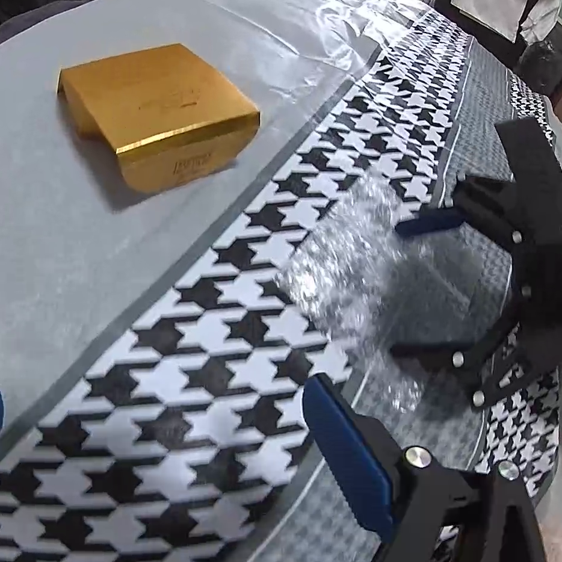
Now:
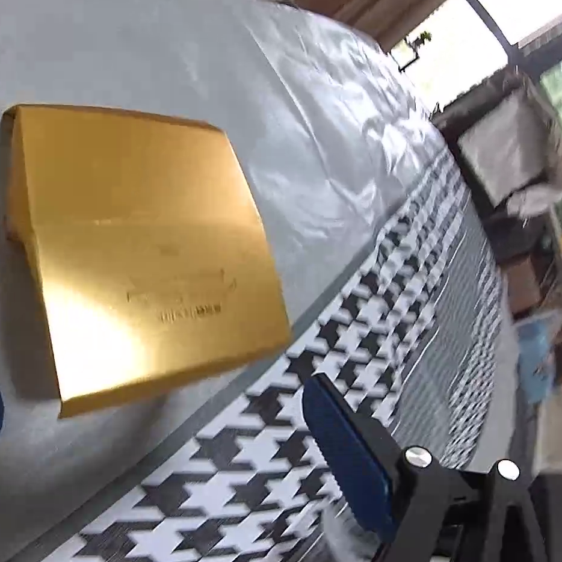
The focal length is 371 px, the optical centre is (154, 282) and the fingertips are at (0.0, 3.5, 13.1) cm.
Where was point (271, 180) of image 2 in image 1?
[246, 67]
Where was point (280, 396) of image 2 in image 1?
[303, 178]
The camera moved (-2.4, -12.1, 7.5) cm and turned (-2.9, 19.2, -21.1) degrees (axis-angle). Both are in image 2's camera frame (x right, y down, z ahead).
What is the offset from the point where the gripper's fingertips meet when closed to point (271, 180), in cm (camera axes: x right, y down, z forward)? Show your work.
Match in image 1: (246, 67)
Lens distortion: too large to triangulate
Estimated depth ≈ 23.1 cm
Right of the camera ≈ 7.8 cm
Down from the camera ≈ -6.8 cm
From the fingertips = (right, down, depth) − fingertips = (7.8, -6.8, 23.1) − (0.0, 3.5, 13.1) = (7.8, -10.3, 10.0) cm
If I closed now, would that point be between the fingertips? no
